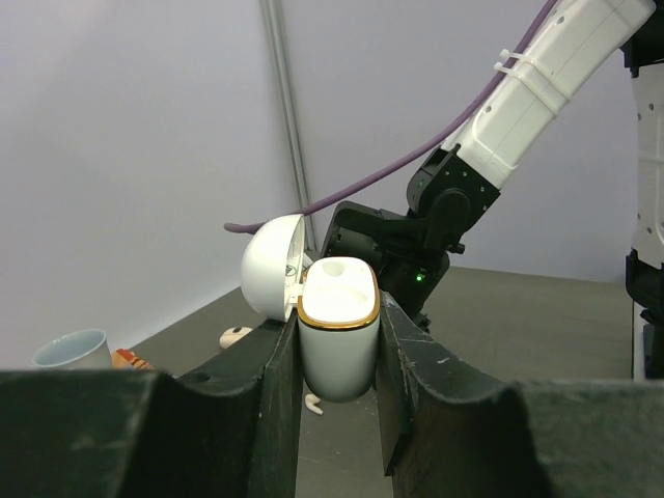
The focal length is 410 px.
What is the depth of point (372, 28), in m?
0.81
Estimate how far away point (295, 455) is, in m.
0.11
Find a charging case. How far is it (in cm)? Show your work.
Pixel: (335, 298)
Endpoints: (265, 224), (374, 374)
Span in pixels = sqrt((374 - 265)**2 + (374 - 224)**2) = 185 px
Physical span ~ 5.3 cm
Distance from the camera = focal length * physical span / span in pixels = 410 * 5.3 / 185 = 11.7 cm
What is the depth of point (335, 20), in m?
0.85
